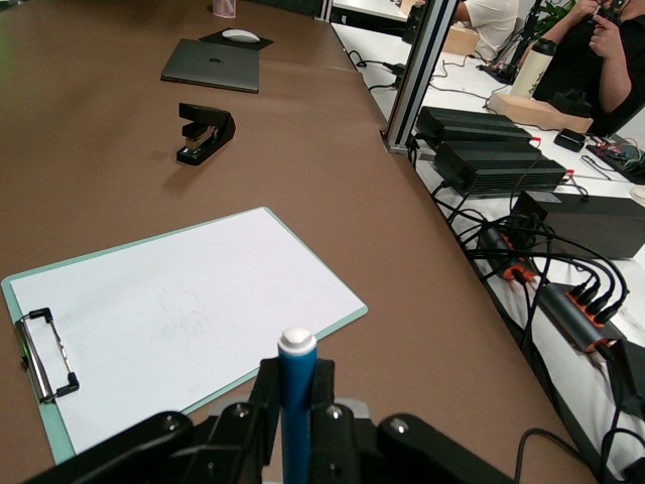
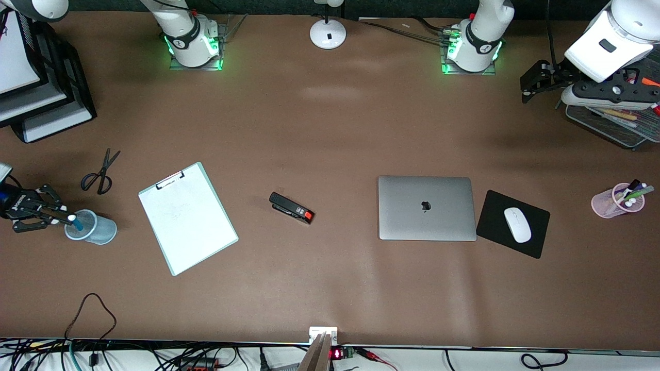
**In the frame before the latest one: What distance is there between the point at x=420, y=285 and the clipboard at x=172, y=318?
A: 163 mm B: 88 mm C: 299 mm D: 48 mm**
C

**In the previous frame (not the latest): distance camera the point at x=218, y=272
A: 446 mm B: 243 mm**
A

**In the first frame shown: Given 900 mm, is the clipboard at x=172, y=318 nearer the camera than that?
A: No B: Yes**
B

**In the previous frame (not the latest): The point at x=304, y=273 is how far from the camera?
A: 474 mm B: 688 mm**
A

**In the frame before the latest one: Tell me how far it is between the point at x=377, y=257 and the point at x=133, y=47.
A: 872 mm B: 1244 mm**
A

